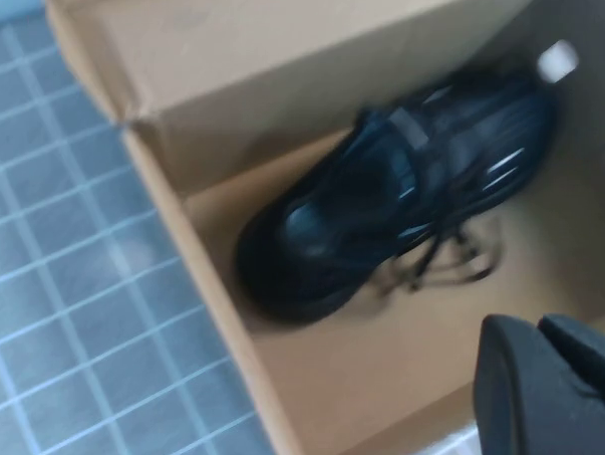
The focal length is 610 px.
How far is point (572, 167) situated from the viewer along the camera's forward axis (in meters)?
0.470

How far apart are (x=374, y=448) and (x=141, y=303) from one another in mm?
182

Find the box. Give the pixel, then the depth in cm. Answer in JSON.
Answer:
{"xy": [232, 72], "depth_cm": 34.1}

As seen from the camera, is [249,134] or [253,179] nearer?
[249,134]

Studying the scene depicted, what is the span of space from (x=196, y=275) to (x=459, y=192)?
18.7cm

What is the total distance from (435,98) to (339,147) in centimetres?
8.7

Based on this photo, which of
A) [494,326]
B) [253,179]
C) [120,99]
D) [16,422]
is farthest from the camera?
[253,179]

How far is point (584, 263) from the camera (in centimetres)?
44.5

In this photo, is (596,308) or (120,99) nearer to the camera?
(120,99)

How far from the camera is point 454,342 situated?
1.380 ft

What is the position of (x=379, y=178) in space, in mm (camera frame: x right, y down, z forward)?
(46, -29, 362)

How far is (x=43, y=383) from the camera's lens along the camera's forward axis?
399 millimetres

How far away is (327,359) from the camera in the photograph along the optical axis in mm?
410

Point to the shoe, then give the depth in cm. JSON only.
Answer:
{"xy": [382, 205], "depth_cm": 36.3}

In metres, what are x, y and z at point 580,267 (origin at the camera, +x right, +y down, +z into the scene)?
(0.201, 0.029, 0.444)

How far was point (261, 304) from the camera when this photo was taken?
40.8cm

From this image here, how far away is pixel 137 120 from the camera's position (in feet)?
1.065

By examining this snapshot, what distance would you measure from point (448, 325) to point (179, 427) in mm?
194

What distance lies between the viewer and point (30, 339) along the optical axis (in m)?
0.408
